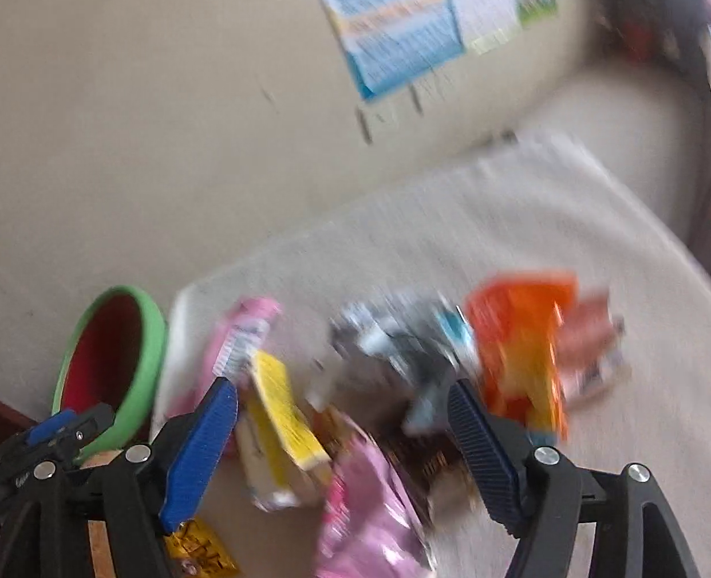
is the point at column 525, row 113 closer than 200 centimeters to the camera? Yes
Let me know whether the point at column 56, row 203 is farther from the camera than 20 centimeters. Yes
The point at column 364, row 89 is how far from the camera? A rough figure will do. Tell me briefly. Around 66 centimeters.
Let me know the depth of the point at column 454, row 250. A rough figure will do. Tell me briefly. Roughly 32 centimeters.
